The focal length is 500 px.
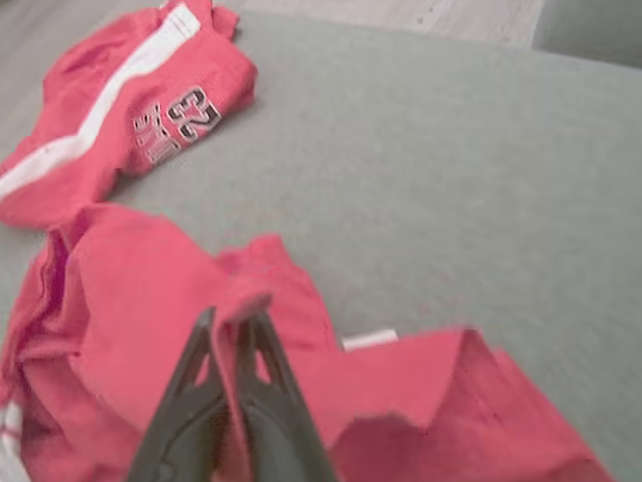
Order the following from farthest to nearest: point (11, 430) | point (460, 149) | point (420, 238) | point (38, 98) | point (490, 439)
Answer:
point (38, 98)
point (460, 149)
point (420, 238)
point (11, 430)
point (490, 439)

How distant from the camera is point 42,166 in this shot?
0.37 m

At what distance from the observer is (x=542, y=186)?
0.907ft

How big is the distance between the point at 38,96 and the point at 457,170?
1.31 m

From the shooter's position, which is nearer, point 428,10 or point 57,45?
point 428,10

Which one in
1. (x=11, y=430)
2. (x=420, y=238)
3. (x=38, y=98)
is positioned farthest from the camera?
(x=38, y=98)

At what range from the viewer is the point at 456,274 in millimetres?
254

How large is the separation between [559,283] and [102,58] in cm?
43.8

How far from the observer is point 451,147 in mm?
307

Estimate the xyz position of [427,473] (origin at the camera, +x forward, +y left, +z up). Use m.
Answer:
(0.184, -0.039, -0.085)

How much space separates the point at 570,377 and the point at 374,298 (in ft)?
0.29

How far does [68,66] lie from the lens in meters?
0.47

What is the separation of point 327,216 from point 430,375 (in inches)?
5.31

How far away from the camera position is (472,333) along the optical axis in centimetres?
20.8

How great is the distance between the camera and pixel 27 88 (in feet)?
4.25

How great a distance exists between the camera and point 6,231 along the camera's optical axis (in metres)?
0.38

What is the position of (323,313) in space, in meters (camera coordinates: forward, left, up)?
(0.245, -0.001, -0.035)

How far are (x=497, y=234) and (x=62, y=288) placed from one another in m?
0.22

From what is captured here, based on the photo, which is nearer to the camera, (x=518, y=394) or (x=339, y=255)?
(x=518, y=394)

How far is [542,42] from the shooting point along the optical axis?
52.2 cm

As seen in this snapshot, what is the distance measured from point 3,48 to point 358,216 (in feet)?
5.53

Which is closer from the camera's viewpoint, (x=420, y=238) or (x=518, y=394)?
(x=518, y=394)

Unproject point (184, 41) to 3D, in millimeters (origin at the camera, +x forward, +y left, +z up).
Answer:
(402, 110, 162)
